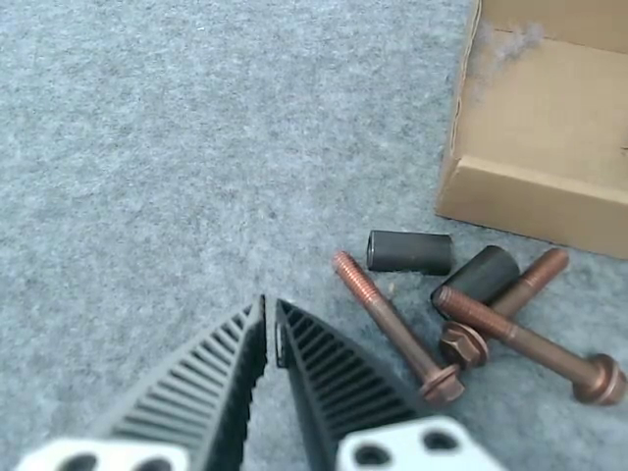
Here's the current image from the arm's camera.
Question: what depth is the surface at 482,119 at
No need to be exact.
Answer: 226 mm.

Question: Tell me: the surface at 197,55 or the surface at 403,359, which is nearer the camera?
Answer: The surface at 403,359.

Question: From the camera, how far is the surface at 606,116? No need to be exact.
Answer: 223 mm.

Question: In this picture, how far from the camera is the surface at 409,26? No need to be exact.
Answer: 256 mm.

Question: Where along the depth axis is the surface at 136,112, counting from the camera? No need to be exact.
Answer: 235 mm.

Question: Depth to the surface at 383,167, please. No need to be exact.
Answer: 212 mm.

